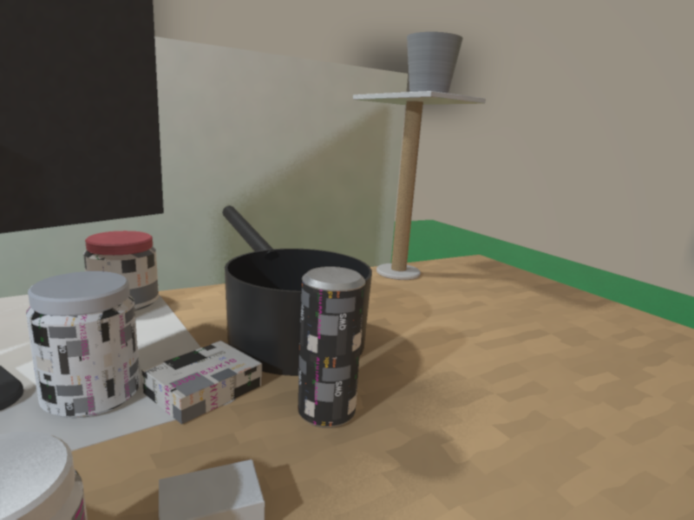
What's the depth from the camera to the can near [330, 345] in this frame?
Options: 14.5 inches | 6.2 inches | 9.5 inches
14.5 inches
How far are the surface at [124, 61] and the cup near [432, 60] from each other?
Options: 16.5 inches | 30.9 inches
16.5 inches
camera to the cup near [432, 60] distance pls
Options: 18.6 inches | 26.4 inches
26.4 inches
